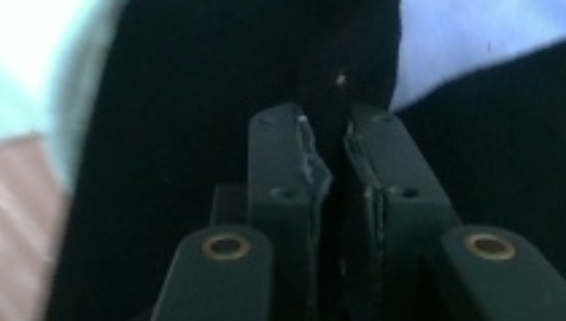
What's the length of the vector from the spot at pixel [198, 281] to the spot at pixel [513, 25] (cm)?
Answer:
13.3
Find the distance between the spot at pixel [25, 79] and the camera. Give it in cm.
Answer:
17.0
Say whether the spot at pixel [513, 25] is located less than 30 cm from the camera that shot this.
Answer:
yes
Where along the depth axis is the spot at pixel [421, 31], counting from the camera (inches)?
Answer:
6.5
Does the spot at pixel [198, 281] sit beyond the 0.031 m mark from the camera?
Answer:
yes
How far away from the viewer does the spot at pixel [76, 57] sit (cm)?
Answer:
15.2
